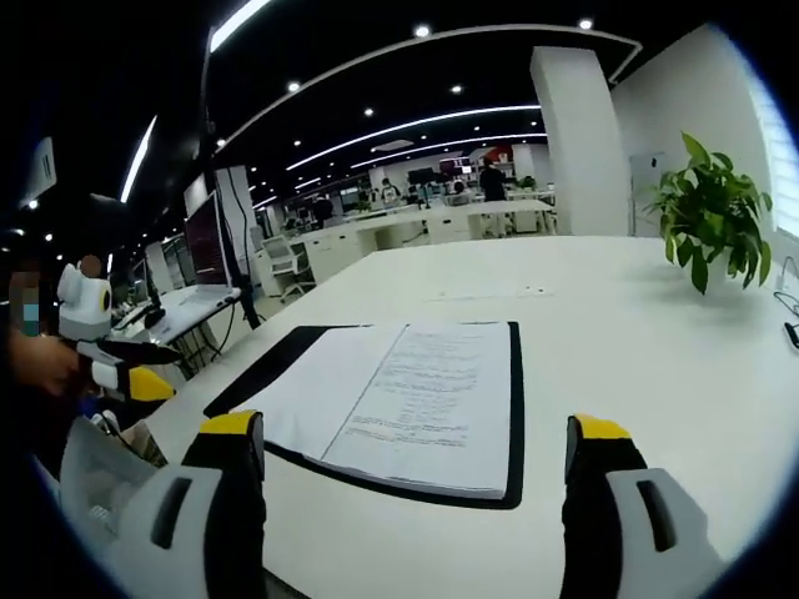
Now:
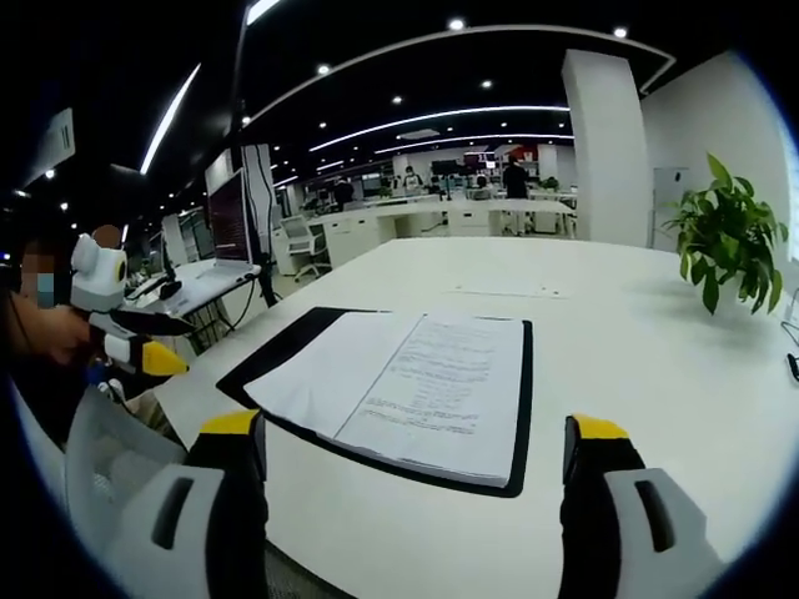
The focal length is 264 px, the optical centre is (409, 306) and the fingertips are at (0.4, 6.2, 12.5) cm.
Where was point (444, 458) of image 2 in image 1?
[435, 474]
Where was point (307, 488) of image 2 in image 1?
[299, 512]
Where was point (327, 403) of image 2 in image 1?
[314, 424]
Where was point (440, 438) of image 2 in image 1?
[429, 453]
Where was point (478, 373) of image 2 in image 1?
[466, 381]
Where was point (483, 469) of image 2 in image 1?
[477, 482]
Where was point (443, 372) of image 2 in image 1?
[429, 383]
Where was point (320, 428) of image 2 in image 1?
[306, 450]
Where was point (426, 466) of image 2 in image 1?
[417, 483]
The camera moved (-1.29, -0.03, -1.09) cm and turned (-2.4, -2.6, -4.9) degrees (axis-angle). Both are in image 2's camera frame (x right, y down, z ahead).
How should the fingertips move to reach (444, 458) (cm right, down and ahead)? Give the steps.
In image 1: (435, 474)
Lens distortion: too large to triangulate
Estimated depth ≈ 21.7 cm
Right of the camera ≈ 3.2 cm
Down from the camera ≈ 14.3 cm
From the fingertips = (right, down, depth) - fingertips = (3.2, 14.3, 21.7) - (0.4, 6.2, 12.5) = (2.8, 8.1, 9.2) cm
Between the fingers? no
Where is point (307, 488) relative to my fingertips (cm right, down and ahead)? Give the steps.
In image 1: (299, 512)
Lens distortion: too large to triangulate
Estimated depth ≈ 20.4 cm
Right of the camera ≈ -10.3 cm
Down from the camera ≈ 18.3 cm
From the fingertips = (right, down, depth) - fingertips = (-10.3, 18.3, 20.4) - (0.4, 6.2, 12.5) = (-10.7, 12.1, 7.9) cm
Between the fingers? no
